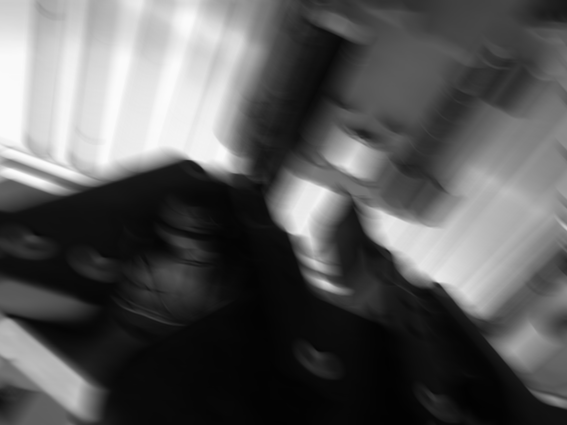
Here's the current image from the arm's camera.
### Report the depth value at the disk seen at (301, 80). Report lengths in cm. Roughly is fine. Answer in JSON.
{"estimate_cm": 14}

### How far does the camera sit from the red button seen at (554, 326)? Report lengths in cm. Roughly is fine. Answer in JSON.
{"estimate_cm": 35}

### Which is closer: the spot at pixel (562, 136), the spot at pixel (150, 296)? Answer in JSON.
{"estimate": "spot at pixel (562, 136)"}

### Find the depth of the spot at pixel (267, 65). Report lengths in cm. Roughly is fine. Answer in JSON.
{"estimate_cm": 27}

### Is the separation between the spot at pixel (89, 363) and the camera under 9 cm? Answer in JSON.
{"estimate": true}

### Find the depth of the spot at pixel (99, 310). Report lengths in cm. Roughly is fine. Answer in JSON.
{"estimate_cm": 6}

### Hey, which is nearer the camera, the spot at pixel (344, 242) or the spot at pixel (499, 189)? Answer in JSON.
{"estimate": "spot at pixel (344, 242)"}

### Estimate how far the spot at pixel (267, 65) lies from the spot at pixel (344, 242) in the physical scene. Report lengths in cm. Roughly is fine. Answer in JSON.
{"estimate_cm": 19}

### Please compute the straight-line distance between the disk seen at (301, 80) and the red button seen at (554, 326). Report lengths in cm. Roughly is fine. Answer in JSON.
{"estimate_cm": 39}

